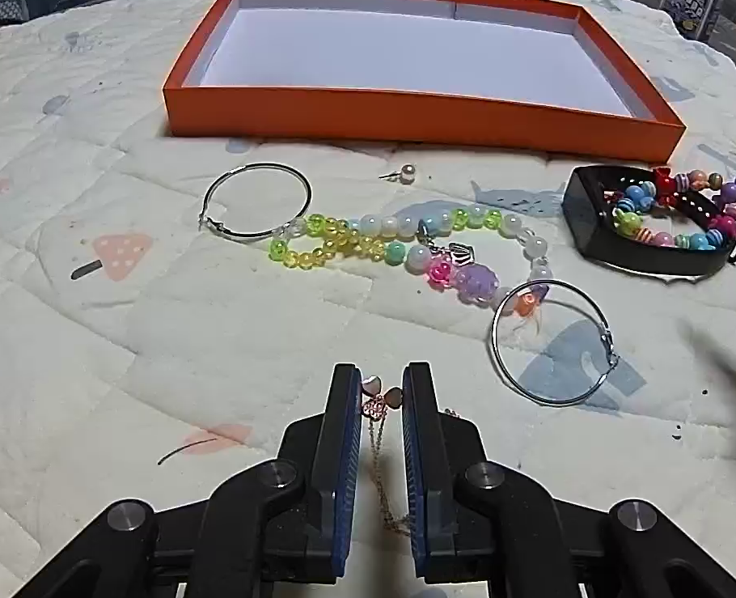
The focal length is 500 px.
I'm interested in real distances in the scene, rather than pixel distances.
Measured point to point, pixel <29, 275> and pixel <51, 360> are 5.0 centimetres apart.
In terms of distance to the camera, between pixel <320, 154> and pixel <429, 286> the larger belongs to pixel <320, 154>.
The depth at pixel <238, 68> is 29.1 centimetres.
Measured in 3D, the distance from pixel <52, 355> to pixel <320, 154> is 15.8 centimetres.
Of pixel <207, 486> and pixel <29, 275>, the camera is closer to pixel <207, 486>.
